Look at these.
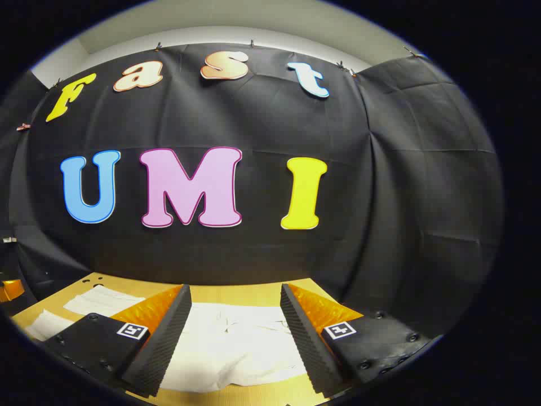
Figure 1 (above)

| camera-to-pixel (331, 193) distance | 28.7 inches |
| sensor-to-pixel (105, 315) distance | 10.3 inches |
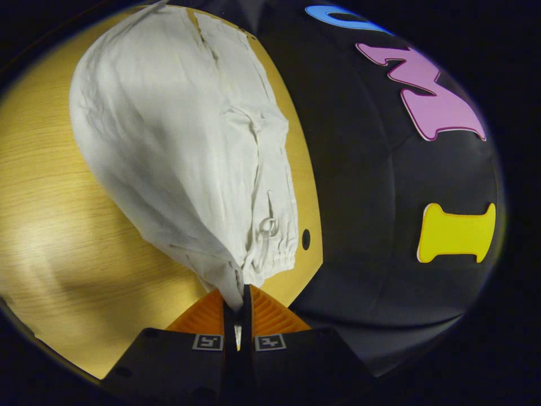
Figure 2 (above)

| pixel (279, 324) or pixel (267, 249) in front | Pixel (279, 324) |
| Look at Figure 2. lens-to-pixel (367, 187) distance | 17.3 inches |
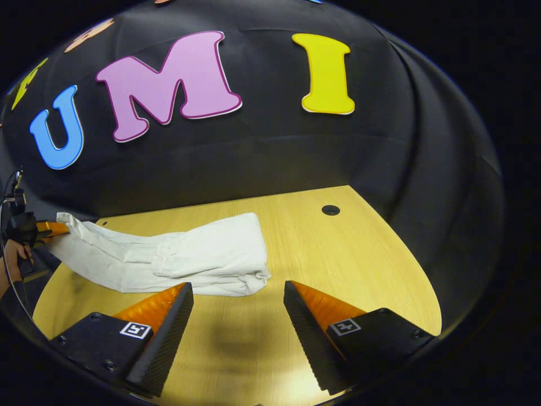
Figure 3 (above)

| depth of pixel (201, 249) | 16.3 inches |
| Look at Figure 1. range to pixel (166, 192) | 20.7 inches |
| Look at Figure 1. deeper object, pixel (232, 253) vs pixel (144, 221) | Pixel (232, 253) |
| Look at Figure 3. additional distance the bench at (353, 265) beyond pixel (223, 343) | 5.4 inches |
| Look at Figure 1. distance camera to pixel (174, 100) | 18.3 inches |
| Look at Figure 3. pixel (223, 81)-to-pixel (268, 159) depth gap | 7.8 inches |
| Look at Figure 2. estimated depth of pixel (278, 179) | 12.8 inches |
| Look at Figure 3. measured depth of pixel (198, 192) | 22.8 inches |
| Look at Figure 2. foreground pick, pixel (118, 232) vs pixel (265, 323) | Pixel (265, 323) |
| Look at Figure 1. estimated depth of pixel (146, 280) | 23.0 inches |
